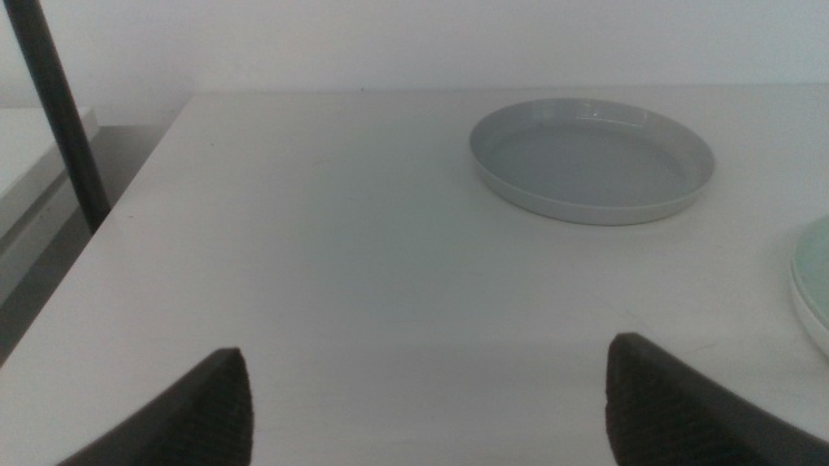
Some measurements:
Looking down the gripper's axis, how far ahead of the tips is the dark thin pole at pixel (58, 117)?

30.4 centimeters.

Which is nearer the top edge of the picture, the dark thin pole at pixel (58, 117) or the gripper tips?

The dark thin pole at pixel (58, 117).

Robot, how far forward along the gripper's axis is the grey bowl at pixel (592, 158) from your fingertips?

37.6 centimeters.

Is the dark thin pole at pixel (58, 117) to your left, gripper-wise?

Yes.

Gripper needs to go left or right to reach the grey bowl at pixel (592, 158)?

Right.

